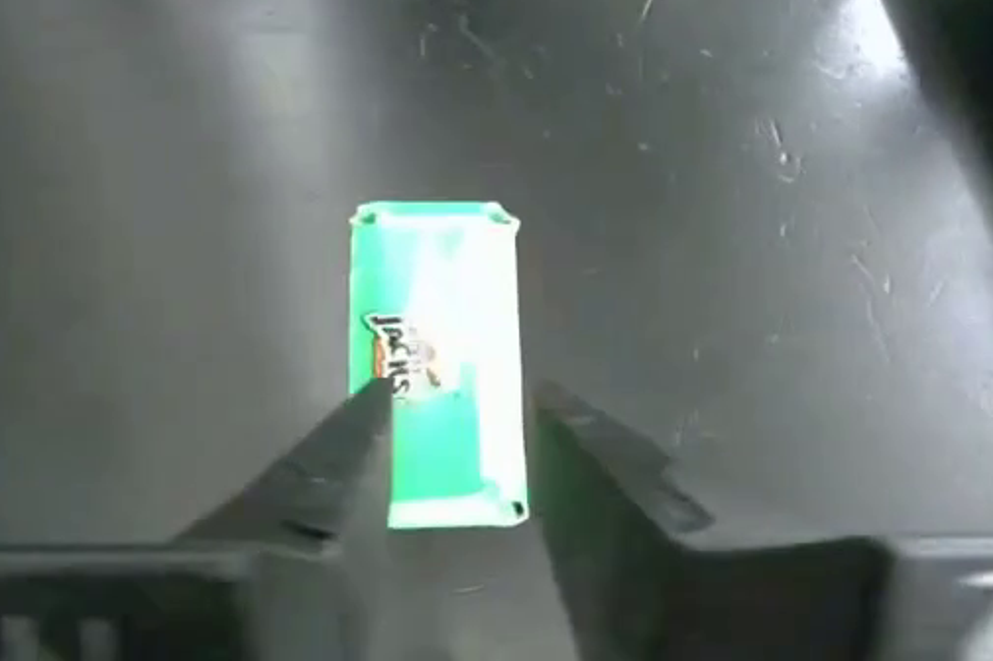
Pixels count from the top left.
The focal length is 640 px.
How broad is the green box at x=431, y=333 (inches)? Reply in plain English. Edge to edge, the green box at x=431, y=333 spans 1.5 inches.
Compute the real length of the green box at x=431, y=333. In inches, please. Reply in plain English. Tip to tip, the green box at x=431, y=333 measures about 2.9 inches.
